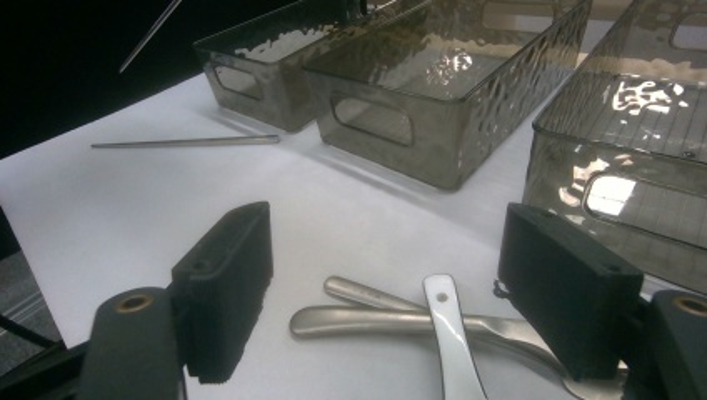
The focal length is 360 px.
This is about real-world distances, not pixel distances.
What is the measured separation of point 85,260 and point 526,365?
313mm

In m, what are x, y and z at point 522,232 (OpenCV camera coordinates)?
(0.043, 0.008, 0.091)

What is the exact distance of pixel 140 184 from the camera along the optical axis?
0.352m

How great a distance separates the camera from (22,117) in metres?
0.607

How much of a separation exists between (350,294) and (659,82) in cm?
36.5

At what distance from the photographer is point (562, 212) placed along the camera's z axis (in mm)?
209

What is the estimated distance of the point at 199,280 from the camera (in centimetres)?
6.5

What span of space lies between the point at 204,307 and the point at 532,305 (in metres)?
0.075

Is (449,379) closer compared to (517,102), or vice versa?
(449,379)

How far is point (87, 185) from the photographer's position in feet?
1.196

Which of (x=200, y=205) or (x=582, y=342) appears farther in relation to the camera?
(x=200, y=205)

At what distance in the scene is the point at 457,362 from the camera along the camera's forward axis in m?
0.165

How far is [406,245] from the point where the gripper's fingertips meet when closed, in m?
0.137

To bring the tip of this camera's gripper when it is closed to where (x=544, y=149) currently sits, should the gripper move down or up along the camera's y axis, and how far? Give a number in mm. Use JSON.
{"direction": "up", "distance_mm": 34}

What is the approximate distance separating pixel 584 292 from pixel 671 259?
163 millimetres

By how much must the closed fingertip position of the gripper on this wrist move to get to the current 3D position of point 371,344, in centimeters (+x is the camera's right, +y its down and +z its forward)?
(0.1, 7.2, 8.4)

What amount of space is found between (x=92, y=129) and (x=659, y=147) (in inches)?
23.88

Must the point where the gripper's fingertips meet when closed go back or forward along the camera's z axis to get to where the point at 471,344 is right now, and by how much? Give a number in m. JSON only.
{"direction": "forward", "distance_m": 0.076}

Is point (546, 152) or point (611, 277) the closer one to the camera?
point (611, 277)

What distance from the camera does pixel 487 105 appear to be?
258mm

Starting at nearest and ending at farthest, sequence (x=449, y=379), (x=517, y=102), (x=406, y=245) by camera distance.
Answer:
(x=449, y=379) < (x=406, y=245) < (x=517, y=102)

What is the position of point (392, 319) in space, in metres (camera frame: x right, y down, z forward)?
(0.021, 0.064, 0.196)

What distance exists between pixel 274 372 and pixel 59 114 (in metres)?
0.690

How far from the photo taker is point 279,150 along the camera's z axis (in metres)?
0.359

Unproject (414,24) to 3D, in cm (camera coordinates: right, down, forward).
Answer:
(6.8, -19.6, 40.2)

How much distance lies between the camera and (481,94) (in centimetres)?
24.3

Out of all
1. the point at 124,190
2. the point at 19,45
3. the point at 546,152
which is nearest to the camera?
the point at 546,152
